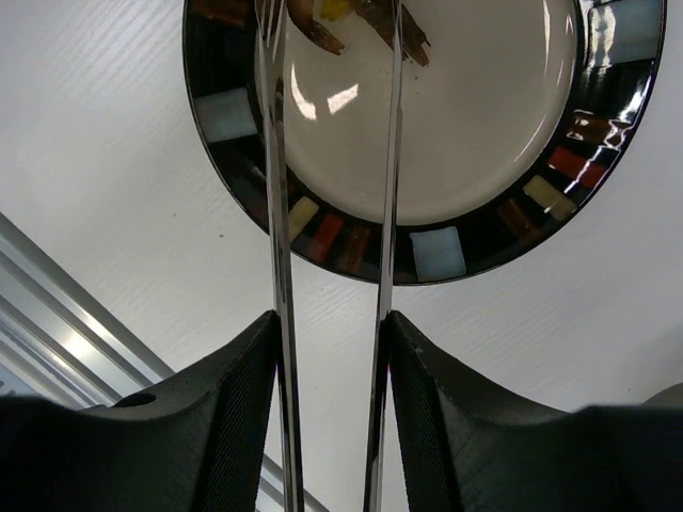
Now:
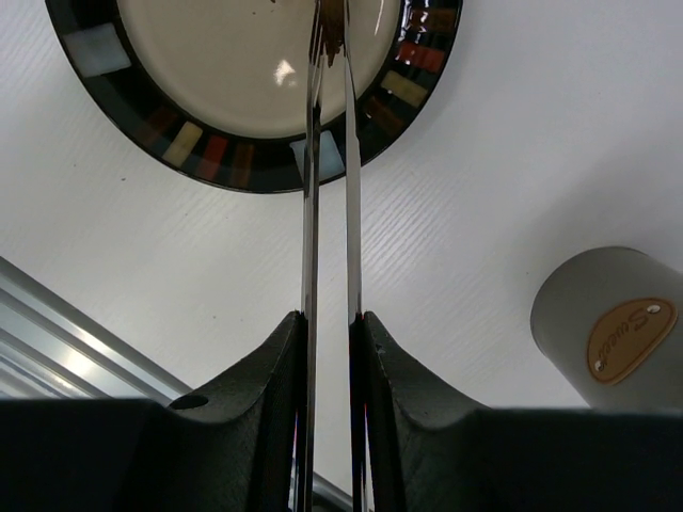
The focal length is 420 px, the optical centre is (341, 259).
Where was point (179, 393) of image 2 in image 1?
hidden
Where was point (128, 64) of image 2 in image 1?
[254, 131]
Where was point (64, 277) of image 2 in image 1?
[144, 320]
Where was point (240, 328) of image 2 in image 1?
[313, 395]
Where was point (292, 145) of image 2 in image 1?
[412, 236]
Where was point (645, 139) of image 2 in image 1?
out of view
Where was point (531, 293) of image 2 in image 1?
hidden
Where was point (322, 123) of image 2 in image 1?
[449, 217]
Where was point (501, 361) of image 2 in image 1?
hidden
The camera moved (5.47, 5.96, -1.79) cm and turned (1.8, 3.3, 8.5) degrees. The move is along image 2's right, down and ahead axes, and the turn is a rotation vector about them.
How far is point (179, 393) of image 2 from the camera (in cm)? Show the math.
In image 1: hidden, so can't triangulate
Depth ~ 33.9 cm
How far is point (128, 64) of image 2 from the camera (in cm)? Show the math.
In image 1: (254, 131)
Lens distortion: small
With the camera's turn undone = (254, 131) rotated by (-1.8, -3.3, -8.5) degrees = (212, 160)
Disparity in y = 160 - 64 = 96 px
Pixels from centre = 160 - 259 = -99 px
Depth = (focal length * move down - pixels from centre * move ahead) / disparity = (420 * 5.96 - (-99) * (-1.79)) / 96 = (2503.2 - 177.21) / 96 = 2325.99 / 96 = 24.2 cm
